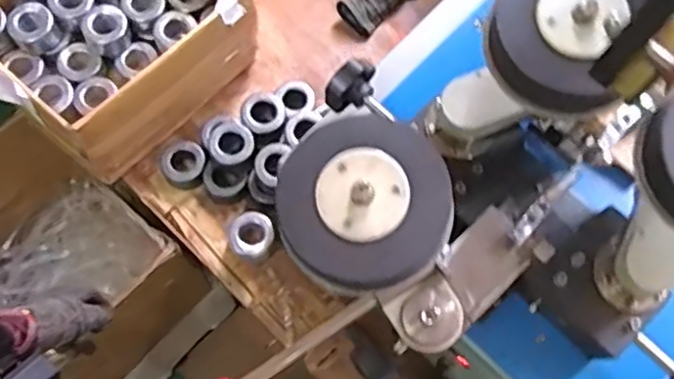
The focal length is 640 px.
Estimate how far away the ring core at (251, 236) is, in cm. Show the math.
Edges: (251, 211), (251, 261)
Real size ≈ 6.8 cm
Apparent size = 261 - 211 = 50 px
Depth = focal length · real size / apparent size = 640 · 6.8 / 50 = 87.0 cm
